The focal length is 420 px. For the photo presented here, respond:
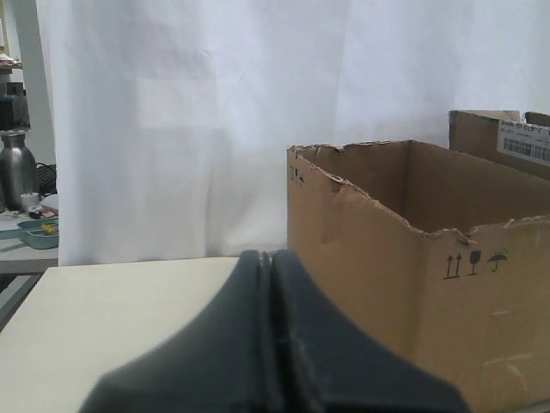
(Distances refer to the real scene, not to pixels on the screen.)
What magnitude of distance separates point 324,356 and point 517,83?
804mm

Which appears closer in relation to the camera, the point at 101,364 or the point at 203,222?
the point at 101,364

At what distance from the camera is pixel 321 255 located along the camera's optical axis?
519 millimetres

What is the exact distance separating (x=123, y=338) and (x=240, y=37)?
44.2 cm

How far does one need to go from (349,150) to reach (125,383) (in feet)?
2.028

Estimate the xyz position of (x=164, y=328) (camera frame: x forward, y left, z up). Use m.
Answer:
(0.532, 0.136, -0.176)

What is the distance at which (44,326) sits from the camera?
535 mm

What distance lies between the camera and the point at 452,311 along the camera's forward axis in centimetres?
34.9

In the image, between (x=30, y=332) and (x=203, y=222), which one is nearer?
(x=30, y=332)

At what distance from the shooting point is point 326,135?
69.5cm

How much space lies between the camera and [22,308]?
57.6 centimetres

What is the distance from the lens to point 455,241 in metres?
0.326

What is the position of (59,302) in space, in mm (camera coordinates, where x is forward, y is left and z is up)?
(591, 295, -159)

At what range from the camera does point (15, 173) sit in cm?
97.0

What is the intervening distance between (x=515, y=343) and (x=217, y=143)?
0.465 metres

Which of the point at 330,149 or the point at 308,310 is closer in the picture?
the point at 308,310

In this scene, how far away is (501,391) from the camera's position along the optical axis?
400 millimetres
